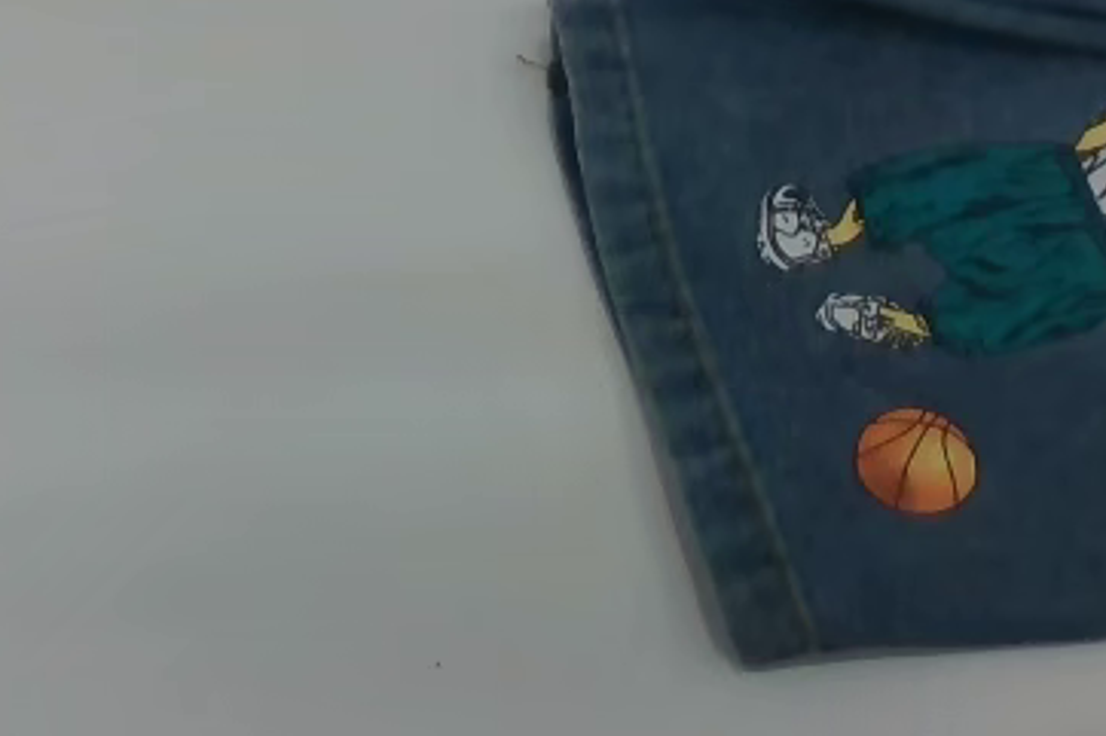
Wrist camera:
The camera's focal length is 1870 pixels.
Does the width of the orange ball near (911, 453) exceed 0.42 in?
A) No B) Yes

B

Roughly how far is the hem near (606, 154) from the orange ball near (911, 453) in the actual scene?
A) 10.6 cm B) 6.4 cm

A

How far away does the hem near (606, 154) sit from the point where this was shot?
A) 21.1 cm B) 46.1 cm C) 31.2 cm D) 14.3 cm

B

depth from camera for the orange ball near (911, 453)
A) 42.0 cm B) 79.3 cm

A

